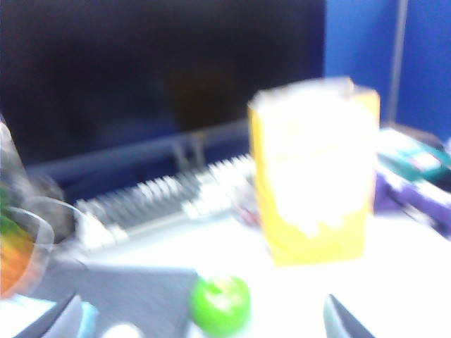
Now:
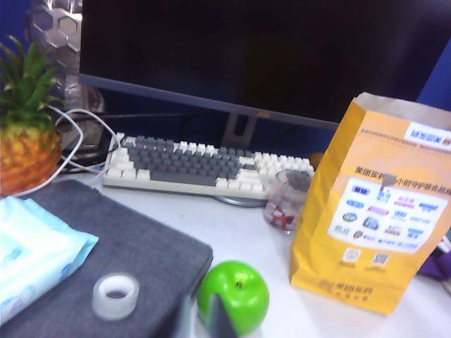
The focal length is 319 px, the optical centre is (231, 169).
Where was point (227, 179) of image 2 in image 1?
[191, 200]
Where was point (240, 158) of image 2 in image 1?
[197, 177]
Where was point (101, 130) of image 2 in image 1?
[60, 208]
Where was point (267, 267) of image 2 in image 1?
[249, 262]
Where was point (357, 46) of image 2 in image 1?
[249, 45]
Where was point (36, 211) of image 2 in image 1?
[28, 303]
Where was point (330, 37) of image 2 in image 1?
[223, 48]
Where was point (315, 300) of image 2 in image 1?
[297, 273]
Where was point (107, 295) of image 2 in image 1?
out of view
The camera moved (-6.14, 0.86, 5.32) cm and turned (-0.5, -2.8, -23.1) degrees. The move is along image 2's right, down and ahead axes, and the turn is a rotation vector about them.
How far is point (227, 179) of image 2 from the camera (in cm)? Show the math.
In image 1: (191, 200)
Lens distortion: small
Corrected for the turn = (191, 200) rotated by (0.5, 2.8, 23.1) degrees = (198, 182)
Disparity in x = 198 − 227 = -29 px
Pixels from centre = 198 − 231 = -33 px
Depth = (focal length × move right − pixels from centre × move ahead) / disparity = (319 × (-6.14) − (-33) × 5.32) / (-29) = (-1958.66 − (-175.56)) / (-29) = -1783.1 / (-29) = 61.5 cm
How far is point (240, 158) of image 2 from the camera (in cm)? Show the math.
In image 1: (197, 177)
Lens distortion: small
Corrected for the turn = (197, 177) rotated by (0.5, 2.8, 23.1) degrees = (212, 163)
Disparity in x = 212 − 240 = -28 px
Pixels from centre = 212 − 231 = -19 px
Depth = (focal length × move right − pixels from centre × move ahead) / disparity = (319 × (-6.14) − (-19) × 5.32) / (-28) = (-1958.66 − (-101.08)) / (-28) = -1857.58 / (-28) = 66.3 cm
